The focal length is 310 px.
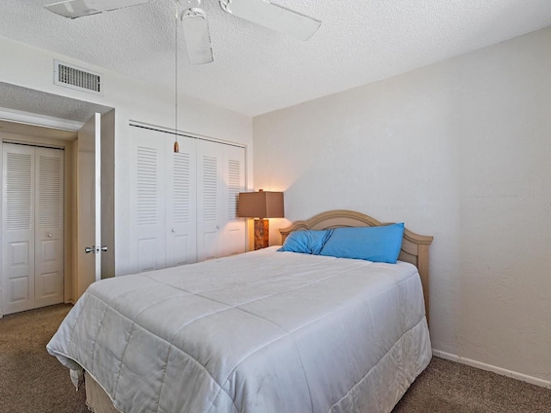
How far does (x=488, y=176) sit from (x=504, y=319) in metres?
1.03

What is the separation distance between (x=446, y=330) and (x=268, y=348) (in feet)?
6.62

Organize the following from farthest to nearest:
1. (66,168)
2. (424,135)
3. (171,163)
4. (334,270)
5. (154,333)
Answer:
(66,168) → (171,163) → (424,135) → (334,270) → (154,333)

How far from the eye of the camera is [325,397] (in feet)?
3.94

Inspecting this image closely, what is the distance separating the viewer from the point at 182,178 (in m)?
3.25

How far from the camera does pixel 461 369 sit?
2.29 metres

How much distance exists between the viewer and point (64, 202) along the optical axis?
3.94 metres

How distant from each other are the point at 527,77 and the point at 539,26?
1.03 ft

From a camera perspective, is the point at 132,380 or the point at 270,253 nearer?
the point at 132,380

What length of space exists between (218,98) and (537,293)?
10.5 feet

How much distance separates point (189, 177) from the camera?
10.9 ft

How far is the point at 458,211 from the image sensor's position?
240cm

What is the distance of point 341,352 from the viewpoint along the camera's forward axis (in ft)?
4.38

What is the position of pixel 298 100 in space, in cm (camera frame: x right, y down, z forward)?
(26, -116, 338)

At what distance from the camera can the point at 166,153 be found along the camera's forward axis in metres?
3.13

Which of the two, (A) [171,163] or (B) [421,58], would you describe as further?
(A) [171,163]

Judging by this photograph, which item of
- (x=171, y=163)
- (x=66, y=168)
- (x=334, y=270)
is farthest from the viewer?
(x=66, y=168)

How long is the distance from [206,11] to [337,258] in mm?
2002

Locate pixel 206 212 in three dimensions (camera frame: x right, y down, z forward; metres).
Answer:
(-0.79, 0.07, 3.48)

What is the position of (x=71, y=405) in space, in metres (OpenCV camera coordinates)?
(-1.26, 1.24, 1.89)

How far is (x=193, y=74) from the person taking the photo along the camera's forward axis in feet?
8.94

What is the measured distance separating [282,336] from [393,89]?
8.10 ft

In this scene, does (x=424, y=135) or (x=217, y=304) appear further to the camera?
(x=424, y=135)
